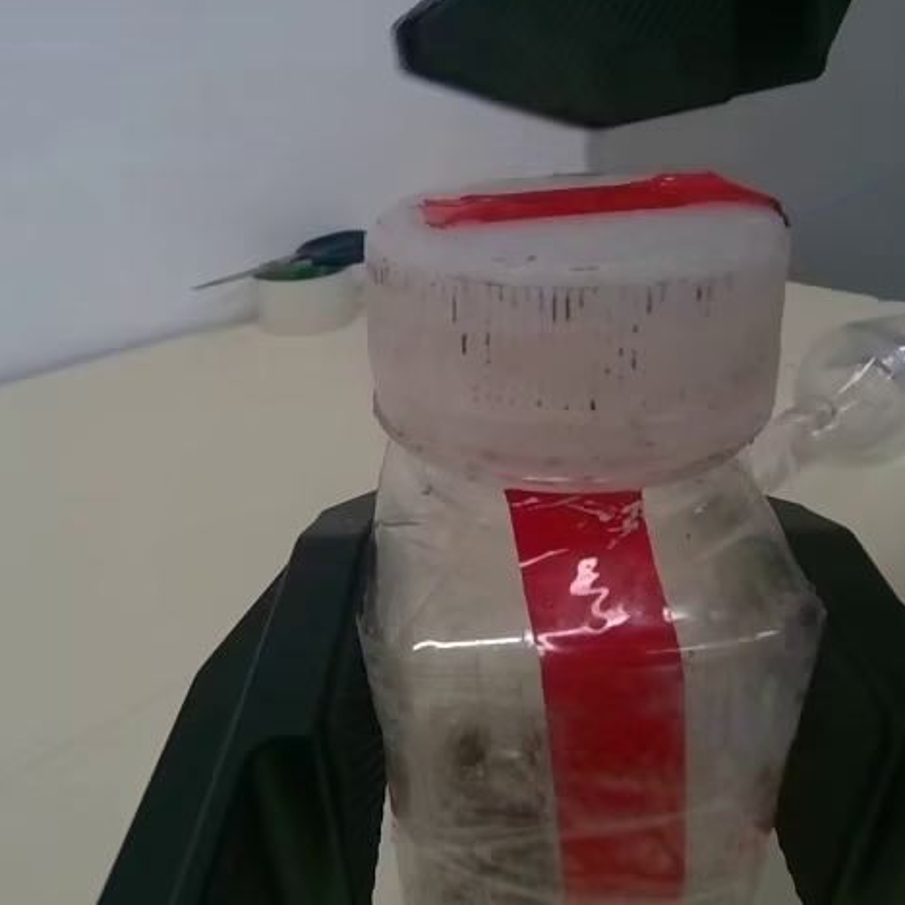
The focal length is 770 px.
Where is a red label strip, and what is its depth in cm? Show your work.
Pixel: (604, 635)
Opposite edges: (547, 702), (681, 683)
Apparent size = sqrt((681 - 547)**2 + (702 - 683)**2) = 135 px
Real size ~ 1.1 cm
Depth = focal length * real size / apparent size = 770 * 1.1 / 135 = 6.3 cm
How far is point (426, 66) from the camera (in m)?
0.09
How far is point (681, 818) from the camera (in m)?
0.07
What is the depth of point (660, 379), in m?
0.06
